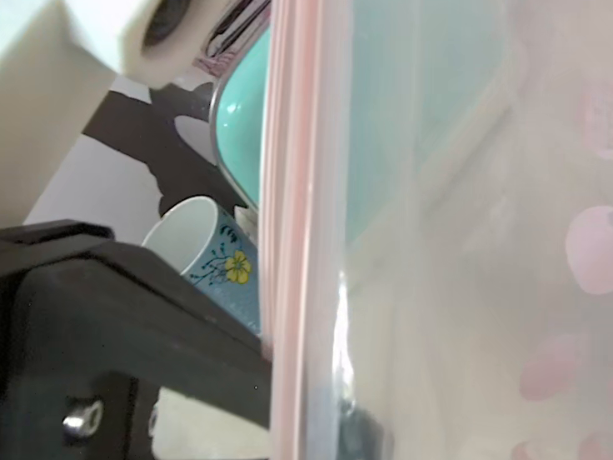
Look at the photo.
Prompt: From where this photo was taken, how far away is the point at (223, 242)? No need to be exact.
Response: 44 cm

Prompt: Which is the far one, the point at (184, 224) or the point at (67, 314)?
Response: the point at (184, 224)

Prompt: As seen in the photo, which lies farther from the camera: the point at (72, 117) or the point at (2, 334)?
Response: the point at (72, 117)

